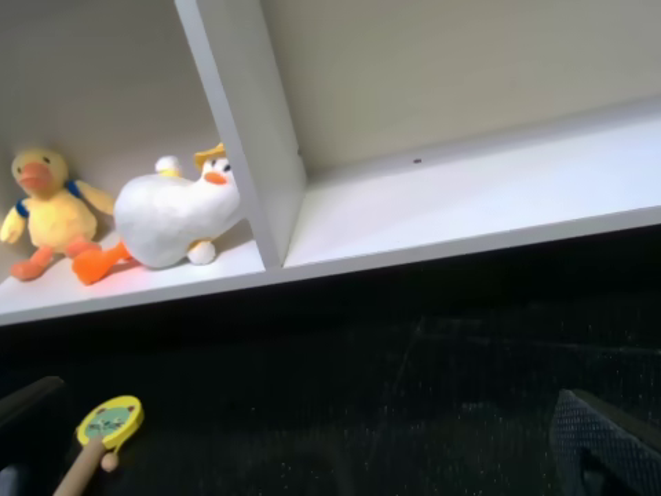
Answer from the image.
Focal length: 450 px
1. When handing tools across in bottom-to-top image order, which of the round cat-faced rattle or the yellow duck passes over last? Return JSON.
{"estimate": "the yellow duck"}
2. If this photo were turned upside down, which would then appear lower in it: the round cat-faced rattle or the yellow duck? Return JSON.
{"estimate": "the yellow duck"}
